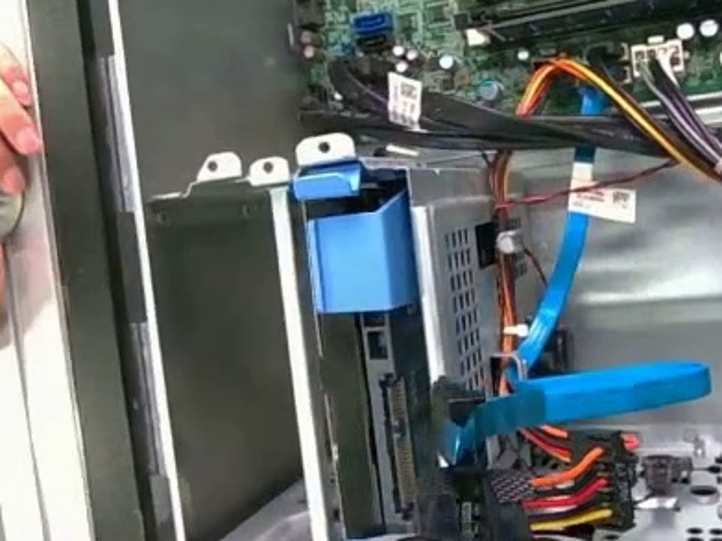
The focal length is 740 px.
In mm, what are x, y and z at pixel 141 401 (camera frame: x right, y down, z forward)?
(-62, 37, 218)

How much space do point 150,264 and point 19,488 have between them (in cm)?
35.2

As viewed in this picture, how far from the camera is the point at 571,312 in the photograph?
1.083 ft

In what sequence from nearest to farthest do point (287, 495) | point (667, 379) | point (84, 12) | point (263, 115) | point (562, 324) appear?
point (667, 379) < point (84, 12) < point (287, 495) < point (263, 115) < point (562, 324)

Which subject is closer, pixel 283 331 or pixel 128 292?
pixel 128 292

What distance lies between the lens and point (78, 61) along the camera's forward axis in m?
0.208

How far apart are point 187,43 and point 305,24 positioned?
0.342 feet

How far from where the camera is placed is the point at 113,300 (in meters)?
0.212

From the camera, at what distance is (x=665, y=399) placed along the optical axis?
0.563ft

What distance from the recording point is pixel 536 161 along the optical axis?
310 millimetres

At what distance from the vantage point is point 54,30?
209mm

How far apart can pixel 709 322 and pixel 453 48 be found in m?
0.164

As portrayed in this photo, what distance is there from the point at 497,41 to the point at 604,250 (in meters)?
0.104

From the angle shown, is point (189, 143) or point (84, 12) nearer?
point (84, 12)

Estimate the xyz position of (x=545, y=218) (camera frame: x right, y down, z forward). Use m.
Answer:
(0.082, -0.023, 0.321)

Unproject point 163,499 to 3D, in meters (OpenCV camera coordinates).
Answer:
(-0.057, 0.066, 0.221)

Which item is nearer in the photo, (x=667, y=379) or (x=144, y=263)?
(x=667, y=379)

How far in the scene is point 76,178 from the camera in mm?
212

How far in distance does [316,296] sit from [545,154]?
0.492 feet

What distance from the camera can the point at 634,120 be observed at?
0.801ft

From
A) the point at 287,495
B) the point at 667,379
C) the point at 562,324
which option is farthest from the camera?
the point at 562,324

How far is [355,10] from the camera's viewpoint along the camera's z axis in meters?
0.337

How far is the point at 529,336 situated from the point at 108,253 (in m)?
0.145
